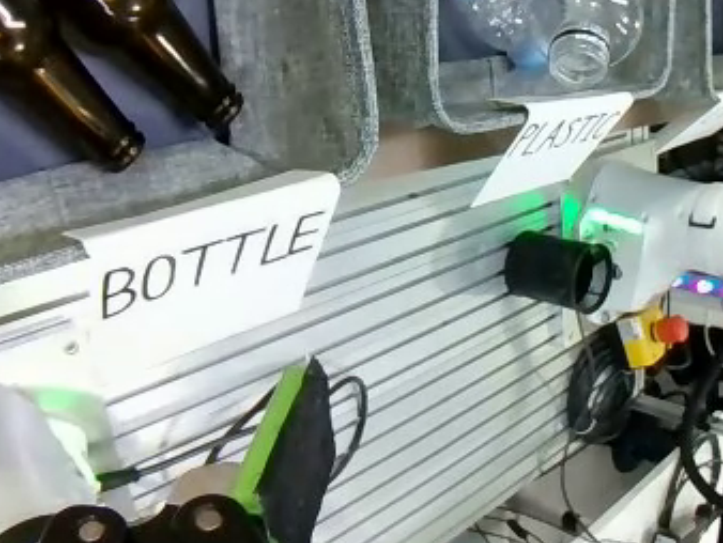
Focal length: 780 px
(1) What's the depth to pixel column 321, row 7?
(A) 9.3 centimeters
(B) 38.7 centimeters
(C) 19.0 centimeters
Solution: (B) 38.7 centimeters
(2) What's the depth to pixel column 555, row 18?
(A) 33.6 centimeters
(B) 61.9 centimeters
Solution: (B) 61.9 centimeters
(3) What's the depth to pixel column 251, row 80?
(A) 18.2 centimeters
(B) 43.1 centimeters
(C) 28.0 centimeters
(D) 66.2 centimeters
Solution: (B) 43.1 centimeters
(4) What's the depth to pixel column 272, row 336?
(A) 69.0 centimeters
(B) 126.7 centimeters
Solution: (A) 69.0 centimeters
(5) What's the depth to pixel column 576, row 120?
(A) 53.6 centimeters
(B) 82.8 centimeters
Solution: (A) 53.6 centimeters
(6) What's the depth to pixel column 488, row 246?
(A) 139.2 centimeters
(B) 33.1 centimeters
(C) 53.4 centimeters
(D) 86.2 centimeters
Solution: (D) 86.2 centimeters
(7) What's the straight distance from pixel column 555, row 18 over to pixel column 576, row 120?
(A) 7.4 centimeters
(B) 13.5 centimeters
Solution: (B) 13.5 centimeters
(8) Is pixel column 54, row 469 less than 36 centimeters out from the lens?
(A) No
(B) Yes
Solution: (A) No
